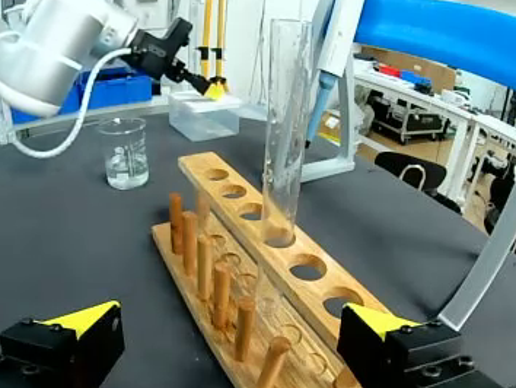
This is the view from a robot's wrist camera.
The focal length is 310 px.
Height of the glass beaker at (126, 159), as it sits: 7.9 centimeters
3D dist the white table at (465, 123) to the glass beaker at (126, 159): 173.6 centimeters
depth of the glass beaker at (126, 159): 37.4 centimeters
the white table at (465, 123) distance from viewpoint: 130.5 centimeters
